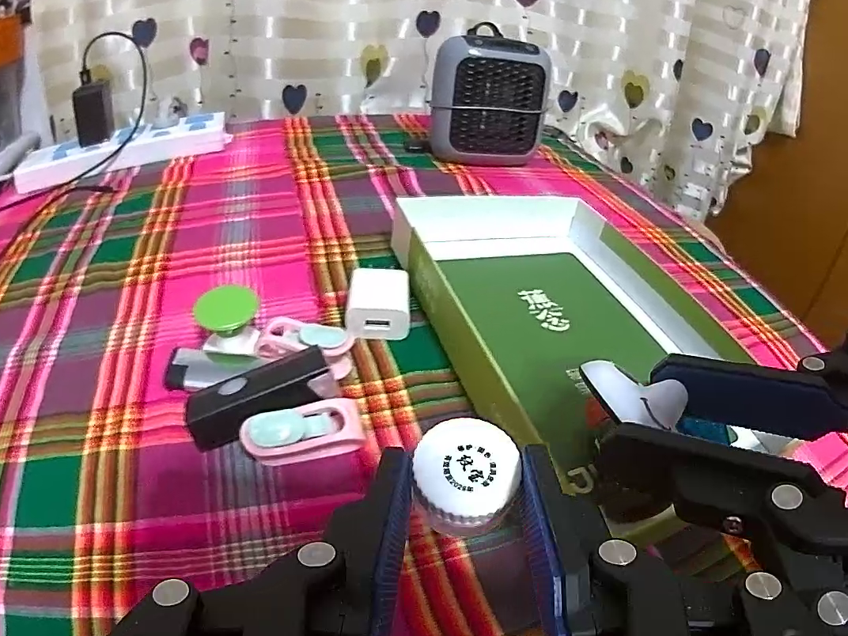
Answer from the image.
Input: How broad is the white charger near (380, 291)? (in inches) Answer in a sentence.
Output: Side to side, the width of the white charger near (380, 291) is about 1.3 in.
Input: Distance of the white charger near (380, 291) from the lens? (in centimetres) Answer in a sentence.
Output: From the lens, the white charger near (380, 291) is about 25.7 cm away.
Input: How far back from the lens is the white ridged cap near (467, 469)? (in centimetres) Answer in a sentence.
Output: The white ridged cap near (467, 469) is at a depth of 11.3 cm.
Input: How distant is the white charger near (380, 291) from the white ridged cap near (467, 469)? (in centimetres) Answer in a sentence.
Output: The vector from the white ridged cap near (467, 469) to the white charger near (380, 291) has a length of 16.1 cm.
